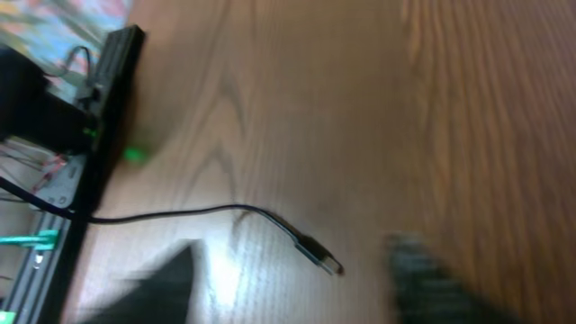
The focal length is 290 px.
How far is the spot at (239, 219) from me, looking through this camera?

From where the picture was taken, the spot at (239, 219) is about 11.4 inches away.

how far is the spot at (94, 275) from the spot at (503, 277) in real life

Going straight from the spot at (503, 277) to the spot at (94, 275) covers 15.3 inches.

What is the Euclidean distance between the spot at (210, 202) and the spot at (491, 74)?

In the real scene, the spot at (210, 202) and the spot at (491, 74) are separated by 11.8 inches, point to point.

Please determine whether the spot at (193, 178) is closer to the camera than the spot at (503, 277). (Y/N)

N.

